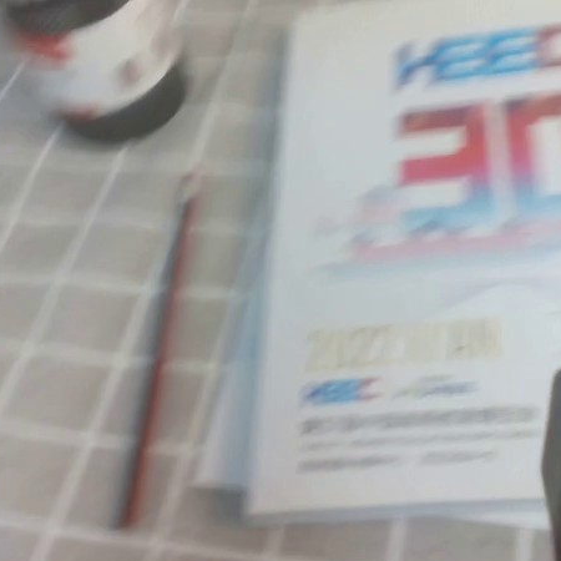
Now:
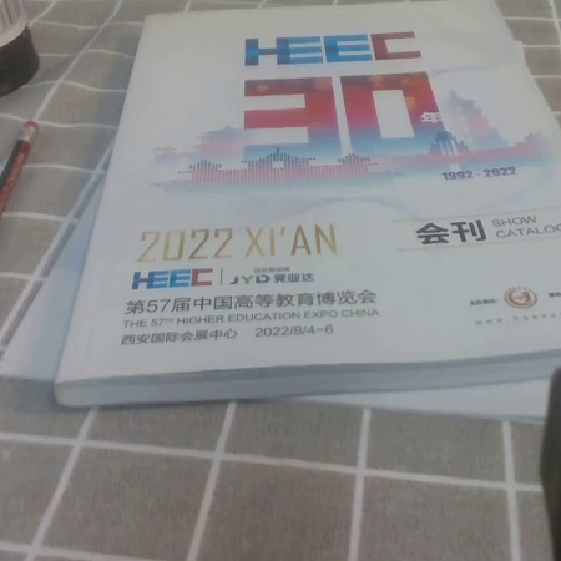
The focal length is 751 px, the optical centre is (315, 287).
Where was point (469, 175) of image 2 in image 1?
out of view
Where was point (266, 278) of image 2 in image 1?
[428, 390]
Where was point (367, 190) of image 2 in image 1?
[526, 268]
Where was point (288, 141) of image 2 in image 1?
[446, 201]
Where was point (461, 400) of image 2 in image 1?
out of view
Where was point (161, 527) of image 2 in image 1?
out of view
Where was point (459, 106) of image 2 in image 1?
out of view
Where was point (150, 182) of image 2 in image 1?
[310, 264]
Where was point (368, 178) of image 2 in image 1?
[527, 253]
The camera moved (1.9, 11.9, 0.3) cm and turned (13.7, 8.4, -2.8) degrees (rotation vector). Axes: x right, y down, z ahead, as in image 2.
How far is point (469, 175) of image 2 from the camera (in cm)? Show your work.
In image 1: out of view, so can't triangulate
Depth ≈ 33.8 cm
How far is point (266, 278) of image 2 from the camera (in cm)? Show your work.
In image 1: (428, 390)
Lens distortion: small
Corrected for the turn = (428, 390) rotated by (-13.7, -8.4, 2.8) degrees = (310, 584)
Shift in y = 584 - 278 = 306 px
Pixels from centre = 584 - 287 = 297 px
Depth = (focal length × move down - pixels from centre × move ahead) / shift = (751 × 11.9 - 297 × 0.3) / 306 = (8936.9 - 89.1) / 306 = 8847.8 / 306 = 28.9 cm
